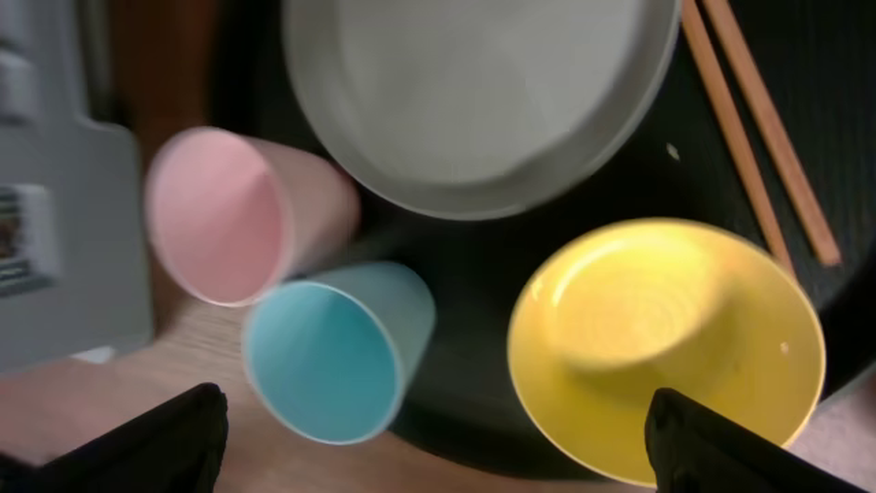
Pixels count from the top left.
from the fingertips, is the grey plate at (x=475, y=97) under 8 centimetres away
=> no
Is the pink cup leftwards compared to the claw?
=> yes
Give the horizontal offset in the image from the fingertips to the black tray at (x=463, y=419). Reply in plain English.
=> Centering the tool tip on the black tray calls for a sideways translation of 1.7 centimetres right.
Operator check: the yellow bowl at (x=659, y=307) left or right of TCP? Reply in plain English.
=> Compared with the jaws, the yellow bowl is off to the right.
From the tips of the fingers, how far forward along the approach axis is the black tray? Reply in plain English.
=> Ignoring sideways offset, the black tray is ahead of the fingertips along the gripper's axis by 13.2 centimetres.
What forward advance puts the fingertips level with the yellow bowl? Reply in plain English.
=> For the fingertips to be even with the yellow bowl, the arm must advance 11.8 centimetres.
Need the vertical delta between the gripper's pointing axis and the black tray in end-effector coordinates. Reply in plain English.
=> From the hand camera's perspective, the black tray is offset from the gripper centerline by 13.9 centimetres down.
